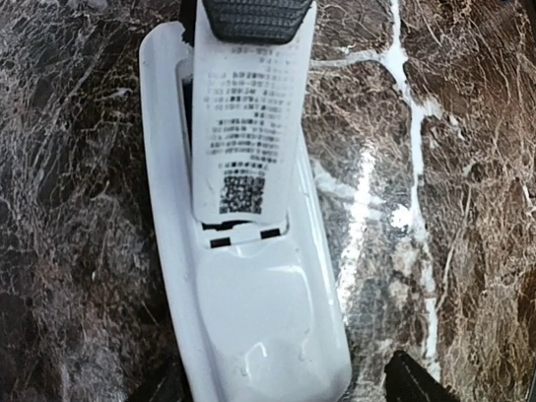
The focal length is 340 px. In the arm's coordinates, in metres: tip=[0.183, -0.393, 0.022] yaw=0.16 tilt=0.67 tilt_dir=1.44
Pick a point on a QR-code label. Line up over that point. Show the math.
QR-code label: at (241, 192)
Where the gripper would land: (288, 372)
Offset right in the picture ≈ -0.016 m
Offset up in the picture ≈ 0.050 m
Picture right, in the arm's axes = (cos(yaw), sin(yaw)) = (cos(0.16), sin(0.16)) = (0.987, 0.159)
Picture up, in the arm's axes = (-sin(yaw), cos(yaw)) = (-0.159, 0.987)
Move = offset right * picture right + offset up * picture up = -0.016 * (0.987, 0.159) + 0.050 * (-0.159, 0.987) = (-0.024, 0.047) m
New position = tip + move = (0.183, -0.393) + (-0.024, 0.047) = (0.159, -0.346) m
Distance to move = sqrt((-0.024)^2 + 0.047^2) = 0.053 m
Already lined up (within 0.02 m)? 0.053 >= 0.02, so no
